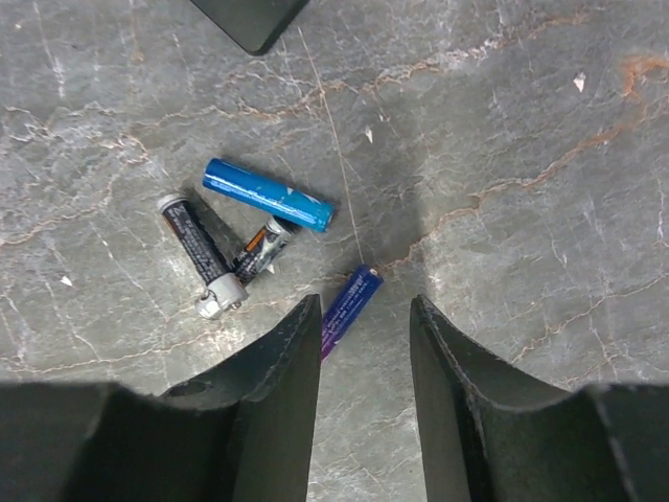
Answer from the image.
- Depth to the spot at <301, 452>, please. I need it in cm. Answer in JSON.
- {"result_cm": 10.4}
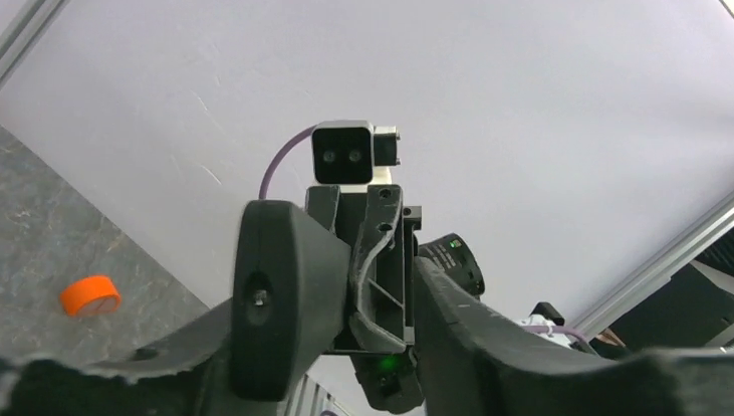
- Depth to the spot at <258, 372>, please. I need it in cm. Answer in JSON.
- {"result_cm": 7.7}
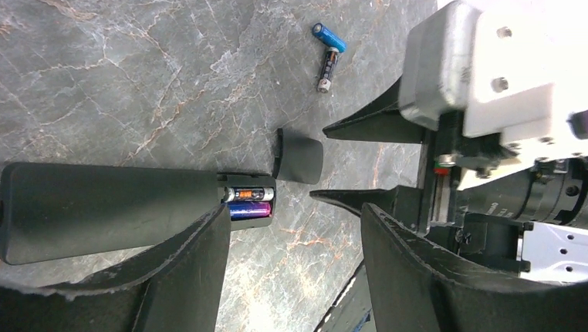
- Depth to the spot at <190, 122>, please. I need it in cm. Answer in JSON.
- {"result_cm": 19.2}
